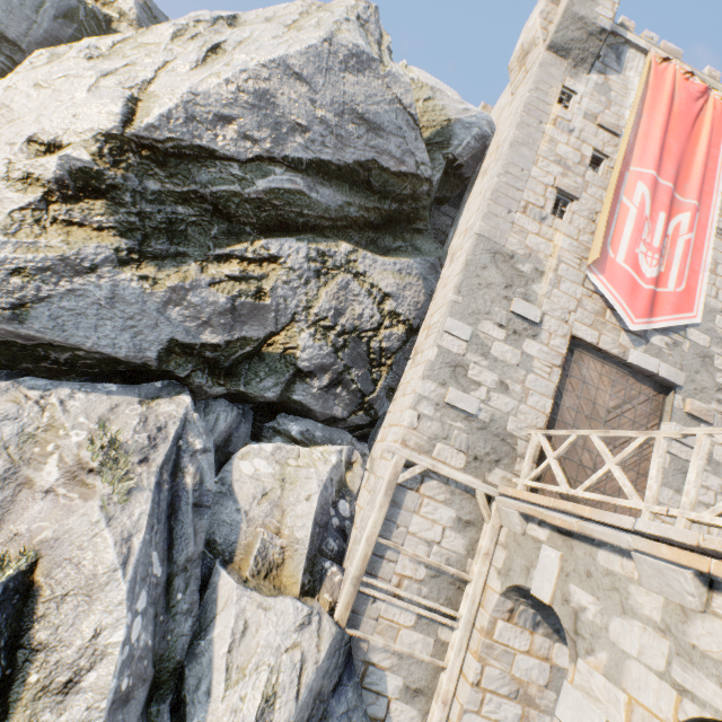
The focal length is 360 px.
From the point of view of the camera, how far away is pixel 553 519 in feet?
18.3

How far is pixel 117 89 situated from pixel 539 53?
434 inches

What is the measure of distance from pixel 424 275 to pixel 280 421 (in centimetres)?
550

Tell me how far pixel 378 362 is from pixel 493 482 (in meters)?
3.77

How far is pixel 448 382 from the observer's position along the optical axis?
7.71 metres

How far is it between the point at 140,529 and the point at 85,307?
388 centimetres

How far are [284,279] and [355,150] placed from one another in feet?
13.1

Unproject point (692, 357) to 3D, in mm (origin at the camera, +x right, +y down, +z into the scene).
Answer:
(8283, -99, 9031)

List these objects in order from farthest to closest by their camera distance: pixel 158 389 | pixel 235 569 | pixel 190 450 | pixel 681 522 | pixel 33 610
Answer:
pixel 158 389 → pixel 190 450 → pixel 235 569 → pixel 33 610 → pixel 681 522

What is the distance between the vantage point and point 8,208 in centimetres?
600

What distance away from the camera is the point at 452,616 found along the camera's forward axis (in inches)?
268

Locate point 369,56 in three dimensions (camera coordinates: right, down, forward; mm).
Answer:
(225, -8073, 9586)

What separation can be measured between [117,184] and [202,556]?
6.80m

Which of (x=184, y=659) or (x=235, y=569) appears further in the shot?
(x=235, y=569)

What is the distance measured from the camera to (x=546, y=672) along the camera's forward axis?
6.38 m

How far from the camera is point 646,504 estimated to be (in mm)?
4355

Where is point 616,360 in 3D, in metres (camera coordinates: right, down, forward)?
(6.24, -0.01, 8.82)

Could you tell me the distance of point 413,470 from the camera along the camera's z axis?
704 centimetres

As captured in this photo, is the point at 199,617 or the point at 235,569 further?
the point at 235,569

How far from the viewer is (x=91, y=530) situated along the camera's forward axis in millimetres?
4758

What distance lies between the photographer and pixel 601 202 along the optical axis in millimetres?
9484

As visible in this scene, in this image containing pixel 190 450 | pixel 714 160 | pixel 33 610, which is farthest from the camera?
pixel 714 160

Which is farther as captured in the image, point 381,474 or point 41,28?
point 41,28
